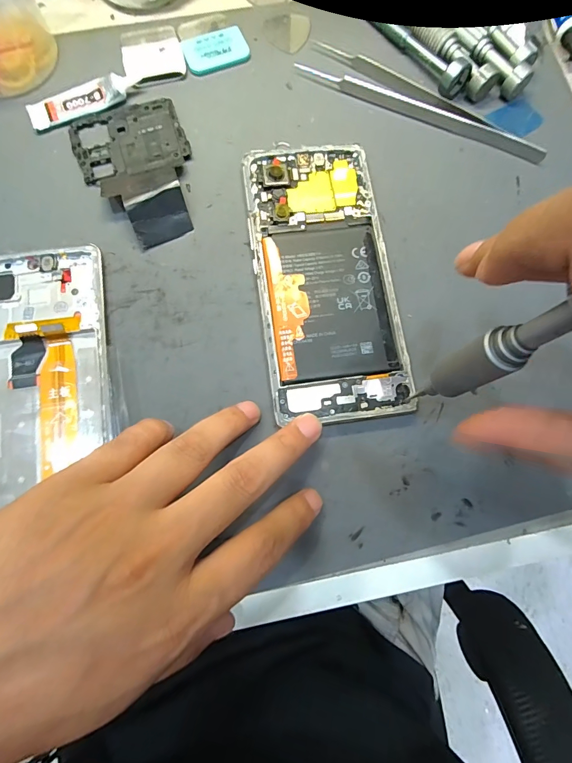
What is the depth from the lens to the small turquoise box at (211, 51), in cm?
23.3
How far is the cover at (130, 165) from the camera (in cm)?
20.7
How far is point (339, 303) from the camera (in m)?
0.196
